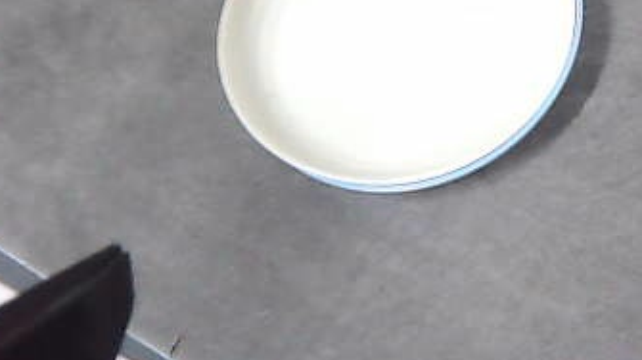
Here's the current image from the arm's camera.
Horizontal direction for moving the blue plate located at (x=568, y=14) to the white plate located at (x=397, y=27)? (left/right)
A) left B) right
A
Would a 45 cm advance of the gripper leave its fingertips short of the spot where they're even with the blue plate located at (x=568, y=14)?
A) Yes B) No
B
